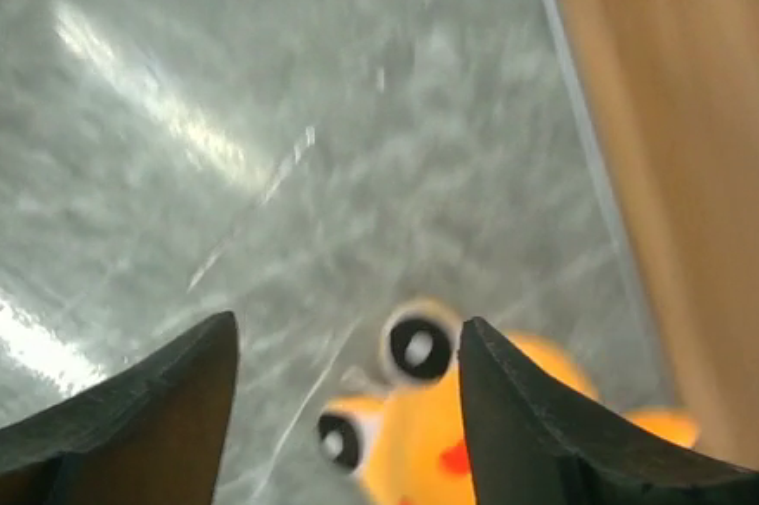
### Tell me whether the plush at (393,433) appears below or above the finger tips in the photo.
below

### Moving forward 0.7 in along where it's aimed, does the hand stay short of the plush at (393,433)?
yes

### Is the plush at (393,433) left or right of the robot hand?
right

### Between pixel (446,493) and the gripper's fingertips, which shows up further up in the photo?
the gripper's fingertips

